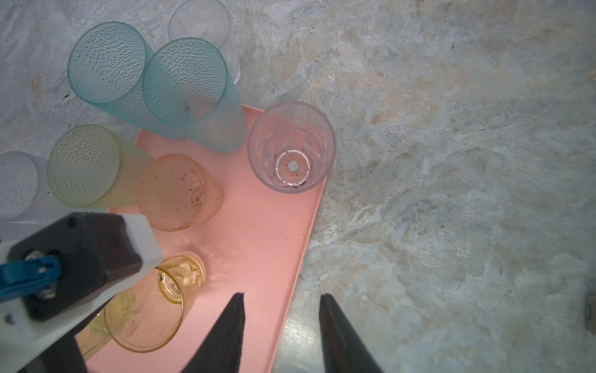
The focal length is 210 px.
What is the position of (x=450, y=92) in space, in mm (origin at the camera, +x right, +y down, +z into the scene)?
(229, -119, 284)

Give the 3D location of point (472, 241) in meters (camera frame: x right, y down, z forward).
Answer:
(0.236, 0.064, 0.258)

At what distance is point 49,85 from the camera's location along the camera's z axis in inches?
13.37

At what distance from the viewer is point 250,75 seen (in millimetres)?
312

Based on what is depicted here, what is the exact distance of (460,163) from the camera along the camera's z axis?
271mm

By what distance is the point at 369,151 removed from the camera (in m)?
0.283

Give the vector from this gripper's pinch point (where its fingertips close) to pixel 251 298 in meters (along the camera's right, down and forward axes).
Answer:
(-0.038, 0.083, 0.172)

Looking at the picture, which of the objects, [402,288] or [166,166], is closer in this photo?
[166,166]

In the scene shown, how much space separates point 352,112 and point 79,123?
414 mm

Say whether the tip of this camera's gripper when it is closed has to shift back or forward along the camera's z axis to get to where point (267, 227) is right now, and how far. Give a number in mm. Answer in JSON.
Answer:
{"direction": "forward", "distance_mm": 182}

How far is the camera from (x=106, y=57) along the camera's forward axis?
0.697 ft

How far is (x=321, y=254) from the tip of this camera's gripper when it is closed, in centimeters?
18.6

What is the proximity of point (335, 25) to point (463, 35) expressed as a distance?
0.584 ft

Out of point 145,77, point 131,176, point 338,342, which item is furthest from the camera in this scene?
point 131,176

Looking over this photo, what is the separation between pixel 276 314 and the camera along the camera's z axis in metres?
0.261

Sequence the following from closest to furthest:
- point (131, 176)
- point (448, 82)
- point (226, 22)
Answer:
1. point (131, 176)
2. point (226, 22)
3. point (448, 82)

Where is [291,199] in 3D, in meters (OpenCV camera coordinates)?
(0.011, 0.016, 0.279)

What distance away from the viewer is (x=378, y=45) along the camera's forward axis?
0.302 m

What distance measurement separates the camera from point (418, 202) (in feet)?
0.883

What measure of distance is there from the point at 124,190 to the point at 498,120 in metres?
0.455

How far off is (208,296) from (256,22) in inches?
14.89

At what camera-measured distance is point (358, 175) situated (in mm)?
280

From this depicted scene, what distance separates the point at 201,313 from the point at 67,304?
0.212 m

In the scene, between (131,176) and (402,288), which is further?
(402,288)

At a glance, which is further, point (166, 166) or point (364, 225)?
point (364, 225)

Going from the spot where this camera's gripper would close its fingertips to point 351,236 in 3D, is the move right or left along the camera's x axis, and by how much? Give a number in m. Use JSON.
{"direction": "right", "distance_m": 0.090}

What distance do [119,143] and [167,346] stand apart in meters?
0.240
